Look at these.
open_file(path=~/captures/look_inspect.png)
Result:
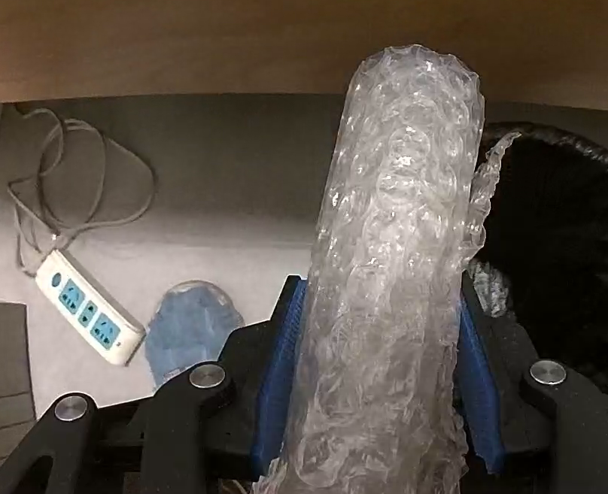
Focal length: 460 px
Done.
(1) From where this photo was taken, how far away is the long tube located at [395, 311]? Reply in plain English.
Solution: It's about 9.4 cm away.
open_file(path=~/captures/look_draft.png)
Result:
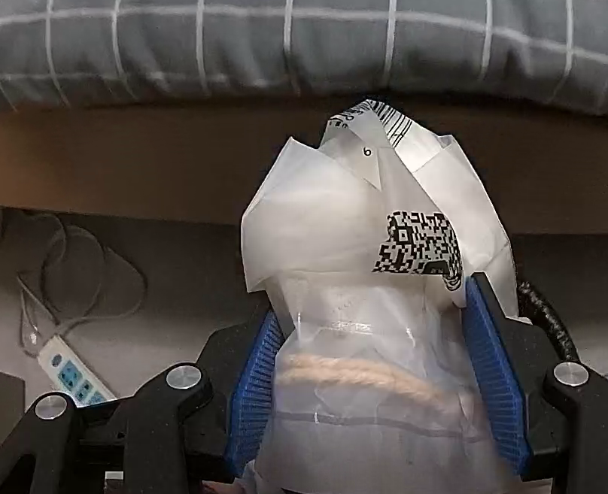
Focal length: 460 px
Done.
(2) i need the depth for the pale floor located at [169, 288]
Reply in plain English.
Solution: 68.3 cm from the camera.
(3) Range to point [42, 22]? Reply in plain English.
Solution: Estimated at 21.2 cm.
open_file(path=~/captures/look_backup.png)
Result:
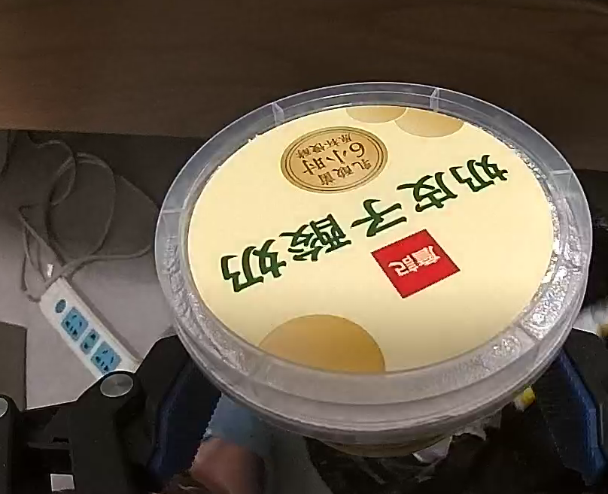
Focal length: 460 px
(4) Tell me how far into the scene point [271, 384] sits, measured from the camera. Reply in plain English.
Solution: 7.1 cm.
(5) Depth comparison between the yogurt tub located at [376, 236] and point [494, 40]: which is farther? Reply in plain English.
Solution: Point [494, 40] lies farther out.
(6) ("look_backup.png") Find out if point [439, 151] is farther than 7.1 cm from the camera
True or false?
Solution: true
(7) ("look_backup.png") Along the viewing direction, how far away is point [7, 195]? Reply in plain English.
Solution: Somewhere near 64.2 cm.
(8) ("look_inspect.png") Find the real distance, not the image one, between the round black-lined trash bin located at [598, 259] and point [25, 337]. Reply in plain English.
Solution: Estimated: 69.7 cm.
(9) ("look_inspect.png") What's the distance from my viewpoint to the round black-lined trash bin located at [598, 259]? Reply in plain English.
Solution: About 32.7 cm from the camera.
